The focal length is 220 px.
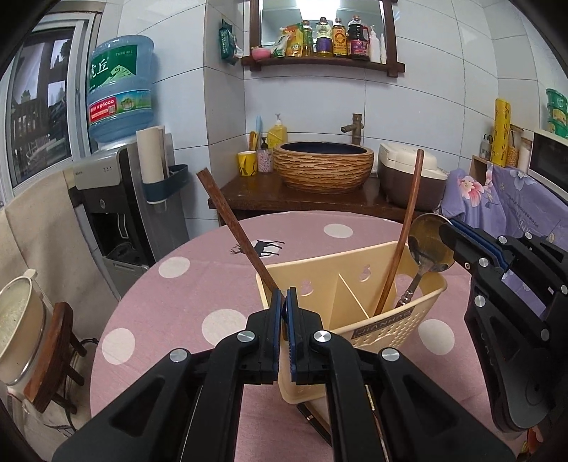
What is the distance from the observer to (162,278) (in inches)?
14.69

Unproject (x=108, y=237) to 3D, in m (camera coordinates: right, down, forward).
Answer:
(-0.727, -0.005, 0.680)

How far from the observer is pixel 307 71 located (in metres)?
0.811

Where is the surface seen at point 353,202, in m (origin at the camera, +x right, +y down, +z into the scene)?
(0.221, -0.118, 0.671)

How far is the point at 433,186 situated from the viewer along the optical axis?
54.5cm

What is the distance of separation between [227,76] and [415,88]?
89.3 cm

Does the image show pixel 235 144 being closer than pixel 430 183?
No

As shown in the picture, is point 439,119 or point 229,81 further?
point 439,119

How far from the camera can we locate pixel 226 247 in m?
0.466

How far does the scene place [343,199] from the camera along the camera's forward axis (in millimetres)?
693

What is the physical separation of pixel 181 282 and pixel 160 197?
353 millimetres

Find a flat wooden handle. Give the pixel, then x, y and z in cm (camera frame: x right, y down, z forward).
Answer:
[240, 234], at (-2.8, -0.2, 13.6)

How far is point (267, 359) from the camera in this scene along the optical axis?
0.071 metres

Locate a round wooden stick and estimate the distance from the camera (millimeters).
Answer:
(404, 227), 183 millimeters

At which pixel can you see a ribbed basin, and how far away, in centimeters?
[322,167], 64.3 centimeters

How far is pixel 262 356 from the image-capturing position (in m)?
0.072

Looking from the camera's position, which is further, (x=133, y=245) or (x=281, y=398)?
(x=133, y=245)

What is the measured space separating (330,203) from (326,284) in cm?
50.7

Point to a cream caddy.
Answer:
(390, 319)

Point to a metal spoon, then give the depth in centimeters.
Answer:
(425,241), 15.6 centimeters

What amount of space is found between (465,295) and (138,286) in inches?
25.11

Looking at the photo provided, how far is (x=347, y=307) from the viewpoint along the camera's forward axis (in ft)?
0.584
